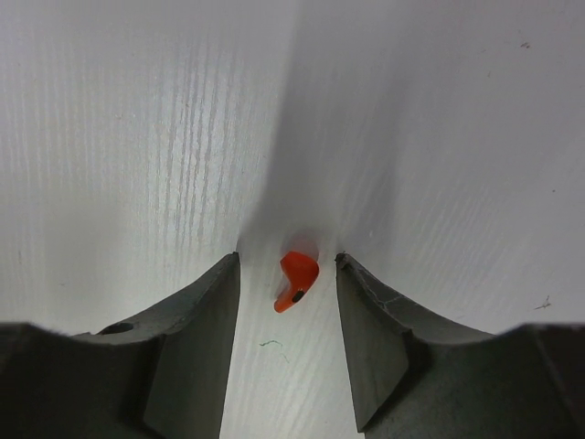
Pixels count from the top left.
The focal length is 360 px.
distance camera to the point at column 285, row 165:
13.7 cm.
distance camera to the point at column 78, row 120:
13.4 cm.
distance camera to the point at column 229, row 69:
12.3 cm.
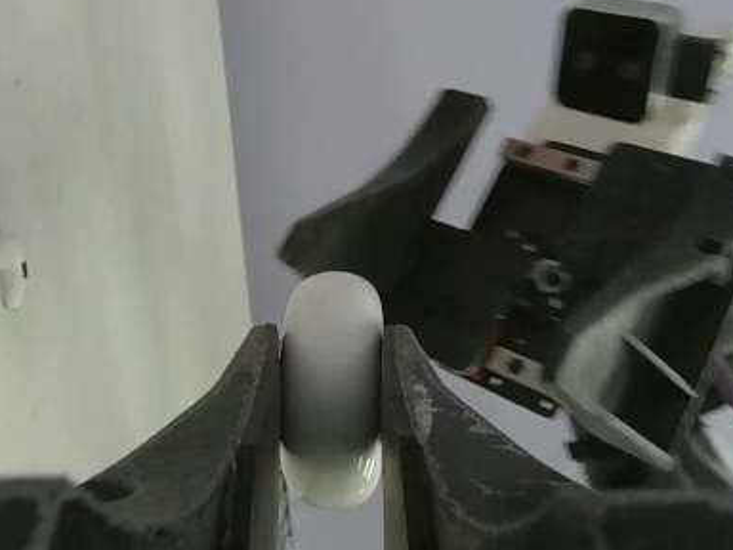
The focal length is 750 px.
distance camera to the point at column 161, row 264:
48.6 cm.
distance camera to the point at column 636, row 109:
28.5 cm.
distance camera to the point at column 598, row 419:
20.4 cm.
